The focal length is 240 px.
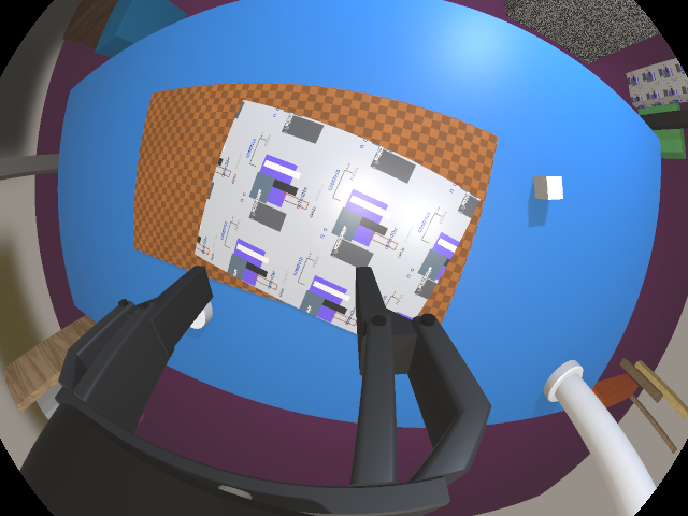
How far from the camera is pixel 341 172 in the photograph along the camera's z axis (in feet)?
0.79

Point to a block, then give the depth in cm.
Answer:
(548, 187), 19.5 cm

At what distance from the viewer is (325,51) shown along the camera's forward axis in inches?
8.11

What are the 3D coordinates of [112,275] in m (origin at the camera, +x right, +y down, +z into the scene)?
(-0.474, 0.036, 0.332)

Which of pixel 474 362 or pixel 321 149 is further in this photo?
pixel 474 362

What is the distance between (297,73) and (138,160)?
11.11 inches

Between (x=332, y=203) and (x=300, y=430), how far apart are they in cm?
169.0

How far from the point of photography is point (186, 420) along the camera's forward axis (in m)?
1.59

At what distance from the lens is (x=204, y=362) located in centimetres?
34.8

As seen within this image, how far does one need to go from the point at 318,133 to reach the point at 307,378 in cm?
32.6

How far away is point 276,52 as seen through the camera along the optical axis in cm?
20.9

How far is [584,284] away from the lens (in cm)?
24.1

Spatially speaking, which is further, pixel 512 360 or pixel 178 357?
pixel 178 357

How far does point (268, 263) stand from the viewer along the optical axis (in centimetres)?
27.8

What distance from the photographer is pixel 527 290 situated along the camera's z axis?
0.838 feet

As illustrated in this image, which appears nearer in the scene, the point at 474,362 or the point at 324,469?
the point at 474,362

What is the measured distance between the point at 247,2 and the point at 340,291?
43.3 cm

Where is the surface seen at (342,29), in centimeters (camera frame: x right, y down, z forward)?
(-0.2, -26.9, 19.5)
